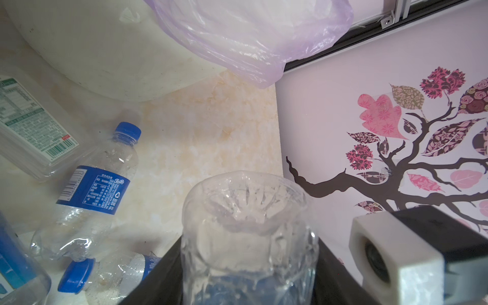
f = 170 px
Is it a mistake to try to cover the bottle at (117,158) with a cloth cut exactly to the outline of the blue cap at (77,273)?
yes
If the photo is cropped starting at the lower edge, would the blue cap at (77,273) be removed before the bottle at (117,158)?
yes
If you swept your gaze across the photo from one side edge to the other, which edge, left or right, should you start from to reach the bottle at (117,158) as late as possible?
right
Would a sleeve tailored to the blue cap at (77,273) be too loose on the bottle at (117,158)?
no
